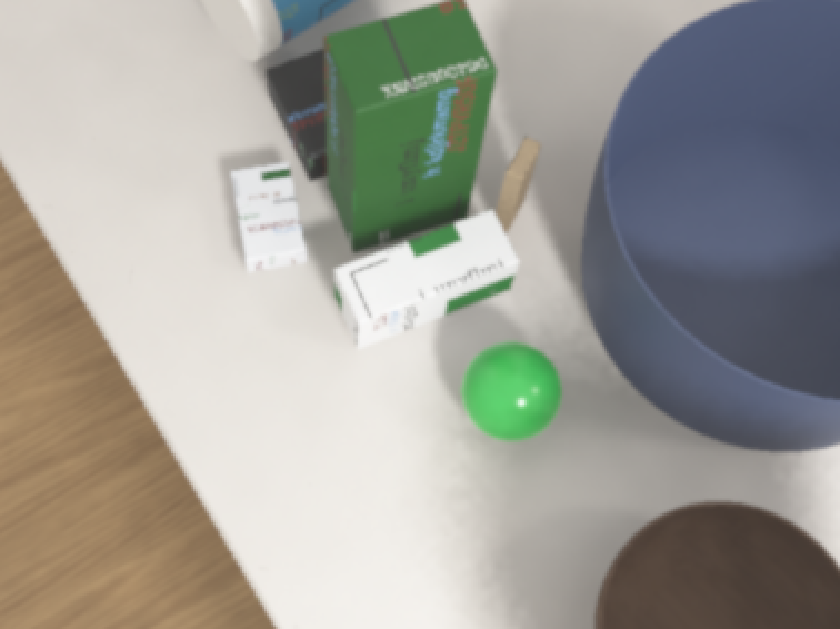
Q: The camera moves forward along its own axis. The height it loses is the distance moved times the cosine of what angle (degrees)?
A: ~22 degrees.
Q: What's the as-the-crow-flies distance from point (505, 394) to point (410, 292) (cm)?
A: ~7.0 cm.
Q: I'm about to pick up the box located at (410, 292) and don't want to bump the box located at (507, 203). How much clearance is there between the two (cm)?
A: ~0.8 cm.
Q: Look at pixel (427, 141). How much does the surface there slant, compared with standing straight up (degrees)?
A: ~0 degrees.
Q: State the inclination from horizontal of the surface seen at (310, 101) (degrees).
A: ~0 degrees.
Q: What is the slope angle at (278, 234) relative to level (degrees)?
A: ~0 degrees.
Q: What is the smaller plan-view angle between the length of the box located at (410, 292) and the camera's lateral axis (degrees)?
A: ~24 degrees.
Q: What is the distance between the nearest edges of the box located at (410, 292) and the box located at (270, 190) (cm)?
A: ~2.4 cm.
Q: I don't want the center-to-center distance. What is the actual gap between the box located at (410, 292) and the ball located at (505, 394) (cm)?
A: ~3.2 cm.
